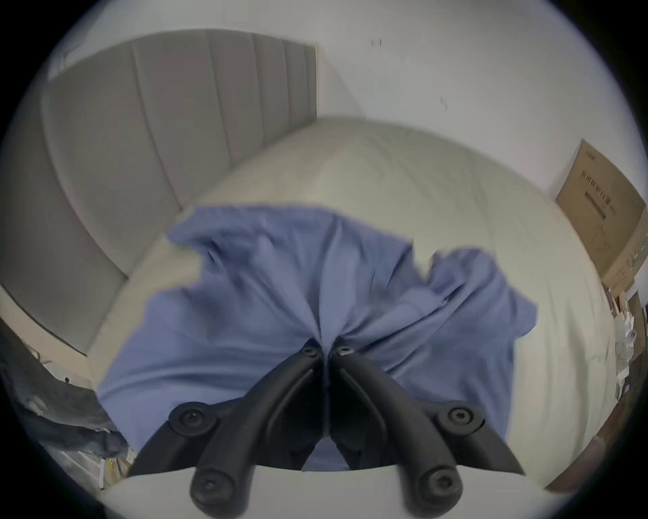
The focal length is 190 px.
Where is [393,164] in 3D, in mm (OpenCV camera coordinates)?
(161, -224, 394)

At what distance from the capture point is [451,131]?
0.647m

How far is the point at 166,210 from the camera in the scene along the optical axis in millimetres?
253

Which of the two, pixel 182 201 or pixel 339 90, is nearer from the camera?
pixel 182 201

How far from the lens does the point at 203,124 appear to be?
0.852 ft

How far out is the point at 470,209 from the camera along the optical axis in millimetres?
298

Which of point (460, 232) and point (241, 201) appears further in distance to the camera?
point (241, 201)

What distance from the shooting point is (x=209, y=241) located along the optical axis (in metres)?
0.207

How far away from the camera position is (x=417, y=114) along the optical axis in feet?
2.144

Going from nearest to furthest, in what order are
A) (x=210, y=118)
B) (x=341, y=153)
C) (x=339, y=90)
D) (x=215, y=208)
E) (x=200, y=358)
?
(x=200, y=358)
(x=215, y=208)
(x=210, y=118)
(x=341, y=153)
(x=339, y=90)

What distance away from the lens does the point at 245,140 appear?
39.3 cm

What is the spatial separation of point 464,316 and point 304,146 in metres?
0.522

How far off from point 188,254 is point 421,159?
55.9 cm

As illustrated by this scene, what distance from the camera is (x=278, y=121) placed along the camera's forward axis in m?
0.496

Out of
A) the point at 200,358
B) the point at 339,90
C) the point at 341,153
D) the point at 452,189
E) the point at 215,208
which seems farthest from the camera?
the point at 339,90

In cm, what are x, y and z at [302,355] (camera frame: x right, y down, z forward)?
(-1.1, 4.6, 8.6)

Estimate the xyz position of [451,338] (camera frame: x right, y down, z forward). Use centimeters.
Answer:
(12.5, 7.6, 15.1)

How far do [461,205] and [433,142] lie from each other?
48.7 centimetres

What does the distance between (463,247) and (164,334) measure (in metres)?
0.374

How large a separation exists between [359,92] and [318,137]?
45.8 cm

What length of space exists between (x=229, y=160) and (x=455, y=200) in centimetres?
49.5

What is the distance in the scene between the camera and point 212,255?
7.60 inches
